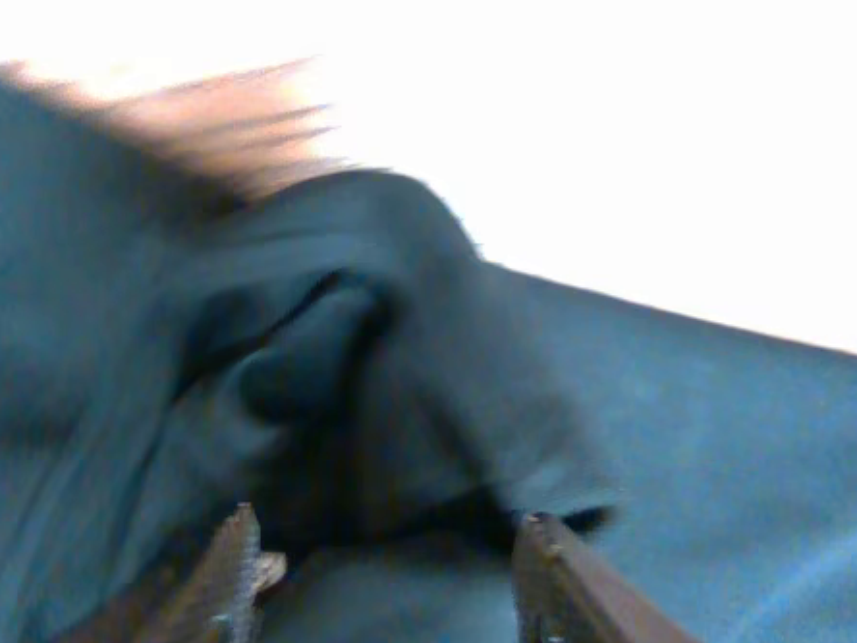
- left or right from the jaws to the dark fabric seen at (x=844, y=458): right
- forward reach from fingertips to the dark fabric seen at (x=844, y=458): 0.097 m
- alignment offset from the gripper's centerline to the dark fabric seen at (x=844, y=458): right by 0.154 m and down by 0.064 m
